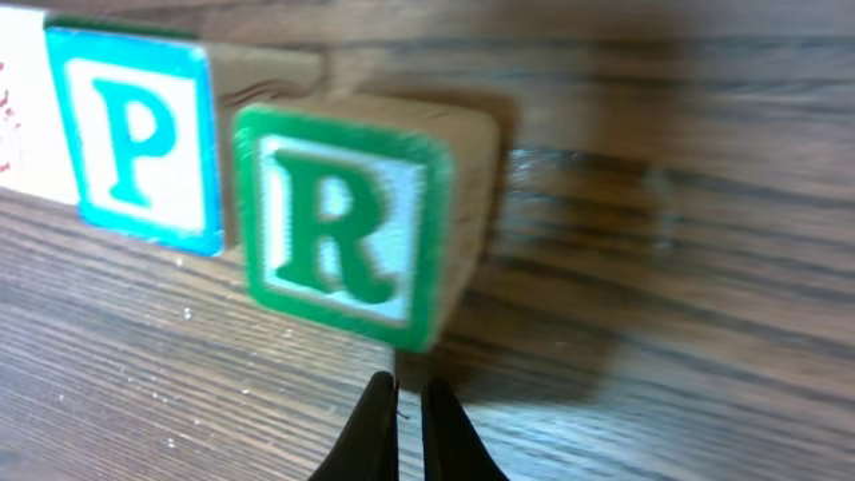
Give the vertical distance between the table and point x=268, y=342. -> 0.0 cm
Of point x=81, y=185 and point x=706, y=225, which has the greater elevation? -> point x=81, y=185
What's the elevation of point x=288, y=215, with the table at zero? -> 3.0 cm
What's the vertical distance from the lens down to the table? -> 7.8 cm
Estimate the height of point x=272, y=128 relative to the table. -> 3.0 cm
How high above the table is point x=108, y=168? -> 3.0 cm
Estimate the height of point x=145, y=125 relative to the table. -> 3.0 cm
